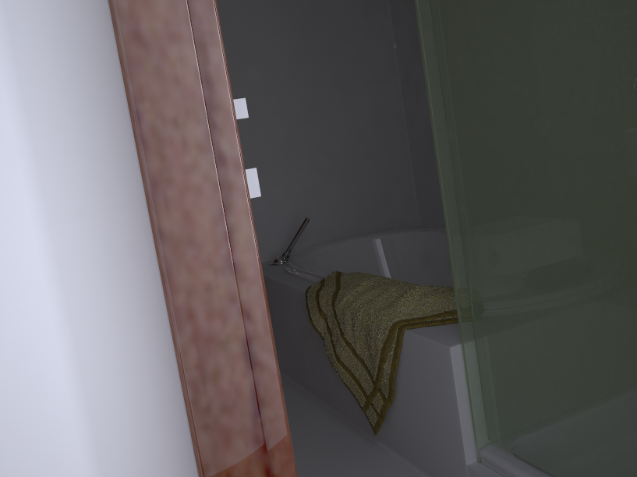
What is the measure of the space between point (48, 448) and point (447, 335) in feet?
4.74

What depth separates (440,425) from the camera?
193cm

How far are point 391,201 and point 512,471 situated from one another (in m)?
2.15

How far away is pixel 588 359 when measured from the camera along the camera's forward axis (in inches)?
56.5

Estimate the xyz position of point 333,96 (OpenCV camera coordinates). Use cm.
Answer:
(8, -73, 354)

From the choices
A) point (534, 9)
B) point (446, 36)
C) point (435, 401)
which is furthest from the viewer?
point (435, 401)

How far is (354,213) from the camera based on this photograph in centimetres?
364

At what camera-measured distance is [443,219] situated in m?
3.59

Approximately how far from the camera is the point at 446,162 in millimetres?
1724

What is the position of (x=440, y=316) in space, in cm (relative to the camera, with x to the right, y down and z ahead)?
(35, 23, 201)

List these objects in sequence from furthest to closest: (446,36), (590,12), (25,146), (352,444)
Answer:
(352,444), (446,36), (590,12), (25,146)

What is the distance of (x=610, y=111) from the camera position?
4.07ft

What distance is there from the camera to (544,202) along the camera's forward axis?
1.45m

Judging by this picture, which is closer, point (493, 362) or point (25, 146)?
point (25, 146)

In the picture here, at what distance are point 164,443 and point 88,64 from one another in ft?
1.08

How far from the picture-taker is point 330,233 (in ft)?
11.8

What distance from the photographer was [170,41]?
1.75 feet

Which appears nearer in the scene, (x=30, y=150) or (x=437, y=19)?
(x=30, y=150)

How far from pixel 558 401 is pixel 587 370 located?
0.46ft

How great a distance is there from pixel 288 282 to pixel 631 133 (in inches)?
72.6

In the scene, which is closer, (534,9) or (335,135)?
(534,9)

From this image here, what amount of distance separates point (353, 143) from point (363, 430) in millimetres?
1657

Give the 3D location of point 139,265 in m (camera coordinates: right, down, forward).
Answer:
(-0.15, 0.02, 0.59)
